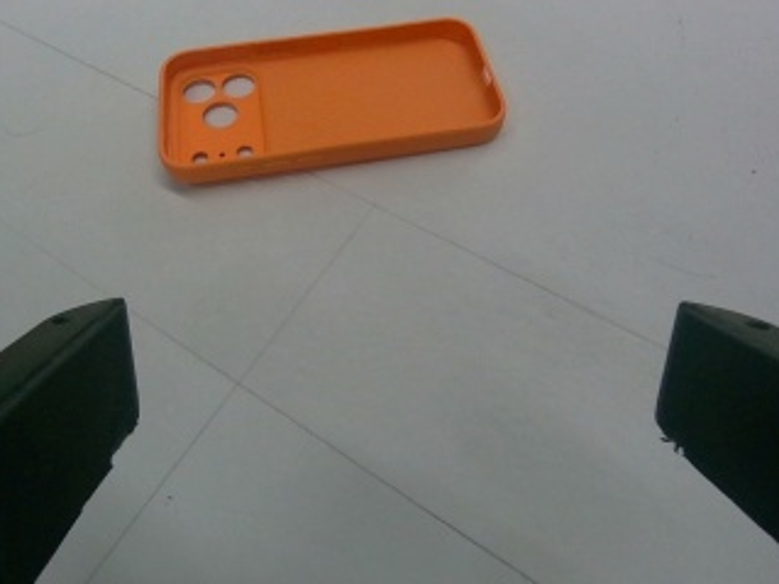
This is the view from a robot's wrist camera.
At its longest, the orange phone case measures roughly 6.2 in.
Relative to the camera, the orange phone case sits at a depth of 10.0 in.
